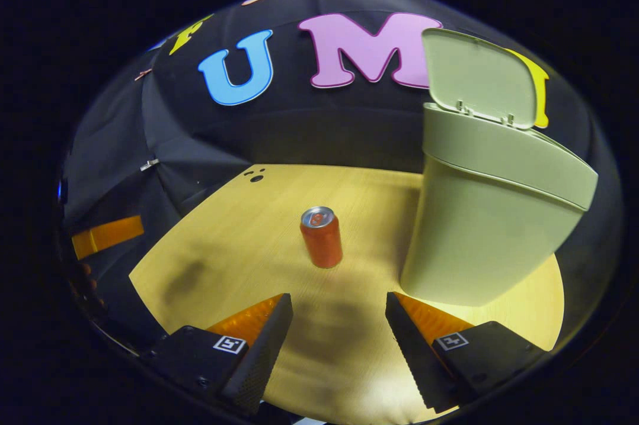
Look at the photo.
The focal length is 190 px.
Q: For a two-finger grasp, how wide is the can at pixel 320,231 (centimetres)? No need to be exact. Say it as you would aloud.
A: six centimetres
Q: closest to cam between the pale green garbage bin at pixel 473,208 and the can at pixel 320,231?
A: the pale green garbage bin
